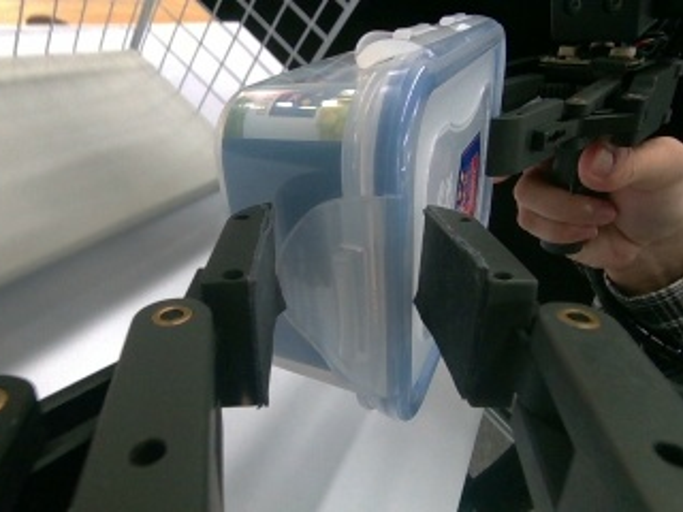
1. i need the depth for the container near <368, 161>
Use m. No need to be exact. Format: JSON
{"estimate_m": 0.10}
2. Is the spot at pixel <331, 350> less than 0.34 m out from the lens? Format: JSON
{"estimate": true}
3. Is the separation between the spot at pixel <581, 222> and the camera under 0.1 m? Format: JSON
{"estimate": false}
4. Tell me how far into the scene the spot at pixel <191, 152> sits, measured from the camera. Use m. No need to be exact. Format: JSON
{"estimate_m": 0.37}
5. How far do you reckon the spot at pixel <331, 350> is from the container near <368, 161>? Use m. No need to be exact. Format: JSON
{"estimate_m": 0.06}
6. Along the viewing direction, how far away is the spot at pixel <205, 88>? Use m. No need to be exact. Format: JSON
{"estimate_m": 0.44}
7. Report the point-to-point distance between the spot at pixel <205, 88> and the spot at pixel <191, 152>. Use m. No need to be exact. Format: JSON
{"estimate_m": 0.11}
